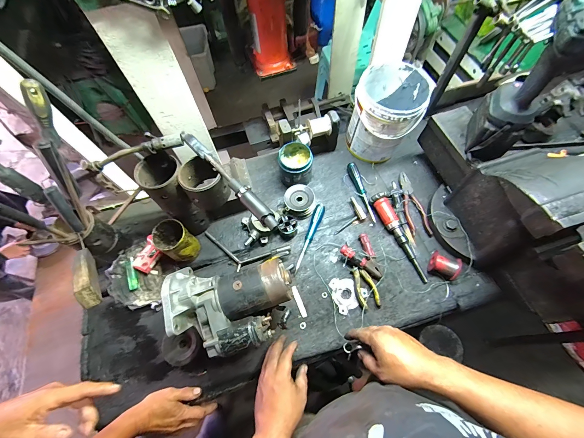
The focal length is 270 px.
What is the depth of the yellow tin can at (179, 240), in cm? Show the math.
Edge pixels: (156, 224), (193, 260)
True size parallel to the image plane ≈ 12.5 cm
Size in the image = √((193 - 156)² + (260 - 224)²) = 52 px
Depth = focal length × true size / size in the image = 270 × 12.5 / 52 = 64.9 cm
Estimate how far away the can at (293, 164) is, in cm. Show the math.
Edge pixels: (294, 141), (294, 184)
True size parallel to the image plane ≈ 12.2 cm
Size in the image = 184 - 141 = 43 px
Depth = focal length × true size / size in the image = 270 × 12.2 / 43 = 76.6 cm
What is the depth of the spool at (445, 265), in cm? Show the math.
Edge pixels: (429, 260), (461, 272)
True size parallel to the image plane ≈ 8.2 cm
Size in the image = √((461 - 429)² + (272 - 260)²) = 34 px
Depth = focal length × true size / size in the image = 270 × 8.2 / 34 = 65.1 cm
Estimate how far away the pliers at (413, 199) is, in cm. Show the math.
Edge pixels: (404, 172), (429, 236)
True size parallel to the image plane ≈ 18.7 cm
Size in the image = √((429 - 404)² + (236 - 172)²) = 69 px
Depth = focal length × true size / size in the image = 270 × 18.7 / 69 = 73.2 cm
